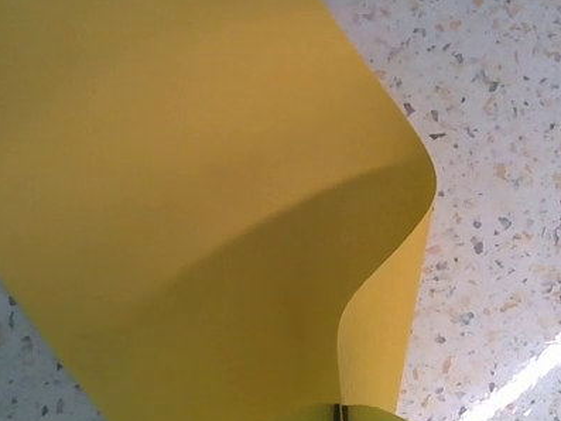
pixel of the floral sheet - floral sheet not found
